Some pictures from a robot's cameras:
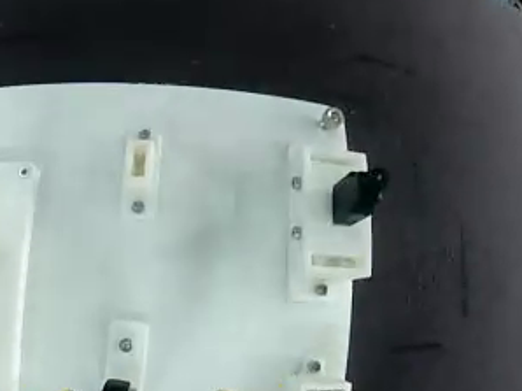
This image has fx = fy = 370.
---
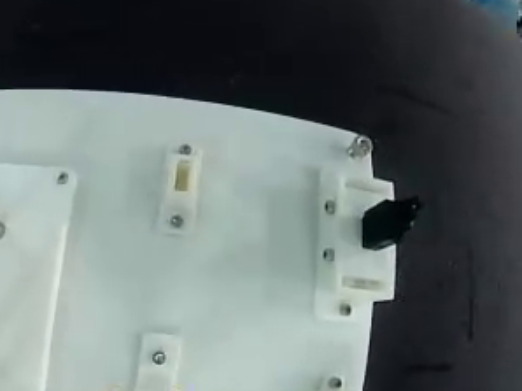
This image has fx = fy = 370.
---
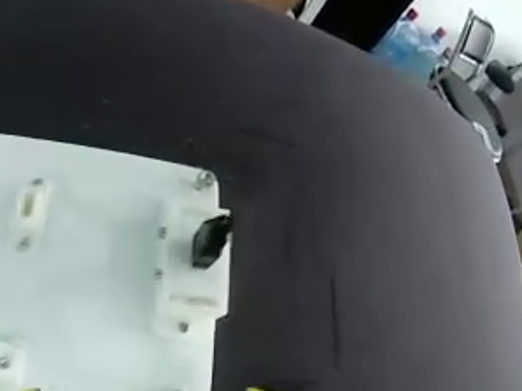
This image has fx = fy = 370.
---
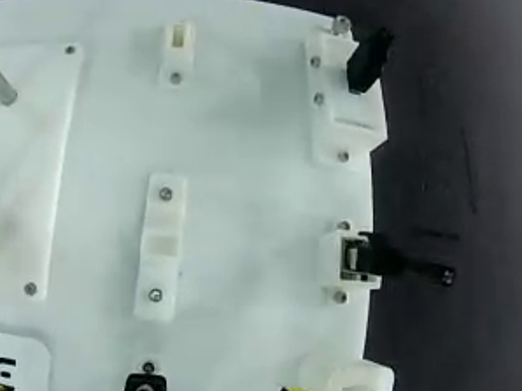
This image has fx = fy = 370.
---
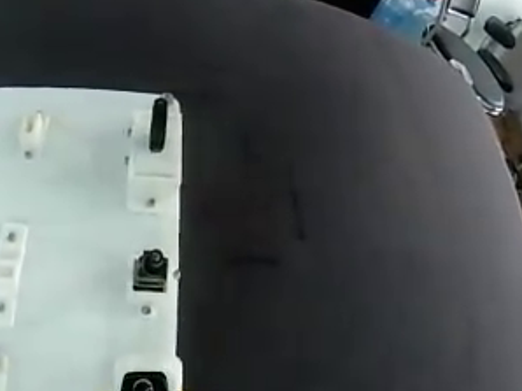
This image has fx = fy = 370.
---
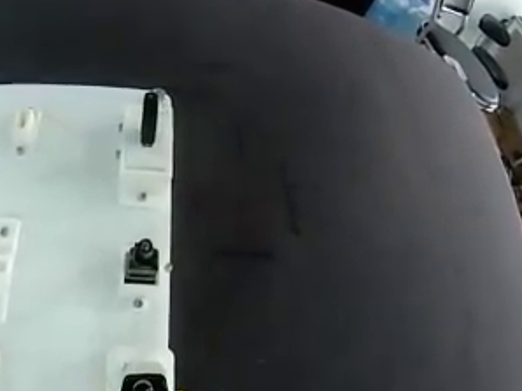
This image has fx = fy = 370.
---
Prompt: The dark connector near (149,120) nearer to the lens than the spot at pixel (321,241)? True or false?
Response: True

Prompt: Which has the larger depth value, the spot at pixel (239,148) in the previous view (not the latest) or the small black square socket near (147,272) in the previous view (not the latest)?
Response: The spot at pixel (239,148) in the previous view (not the latest)

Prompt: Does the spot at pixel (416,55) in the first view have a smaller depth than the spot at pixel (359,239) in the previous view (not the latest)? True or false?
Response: True

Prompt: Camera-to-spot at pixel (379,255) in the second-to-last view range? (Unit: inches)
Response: 10.6in

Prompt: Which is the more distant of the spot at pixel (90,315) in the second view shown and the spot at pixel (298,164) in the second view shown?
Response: The spot at pixel (298,164) in the second view shown

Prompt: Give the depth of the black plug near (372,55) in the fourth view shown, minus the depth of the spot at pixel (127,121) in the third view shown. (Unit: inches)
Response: -2.8in

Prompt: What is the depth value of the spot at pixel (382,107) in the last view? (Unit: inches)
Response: 14.3in

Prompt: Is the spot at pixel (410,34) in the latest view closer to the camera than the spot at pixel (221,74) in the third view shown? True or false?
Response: False

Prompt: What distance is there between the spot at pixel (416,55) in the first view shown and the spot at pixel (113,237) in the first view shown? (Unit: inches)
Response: 8.7in

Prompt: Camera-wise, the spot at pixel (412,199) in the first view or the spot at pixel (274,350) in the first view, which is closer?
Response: The spot at pixel (274,350) in the first view

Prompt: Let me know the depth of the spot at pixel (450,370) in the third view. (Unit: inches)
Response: 10.1in

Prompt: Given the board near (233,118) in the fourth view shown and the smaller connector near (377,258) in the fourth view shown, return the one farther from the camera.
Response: The board

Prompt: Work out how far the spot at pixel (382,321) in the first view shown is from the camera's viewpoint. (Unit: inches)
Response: 6.5in

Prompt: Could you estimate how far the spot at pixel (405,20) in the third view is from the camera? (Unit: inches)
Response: 60.9in

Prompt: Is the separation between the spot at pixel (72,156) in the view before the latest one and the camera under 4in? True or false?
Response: False

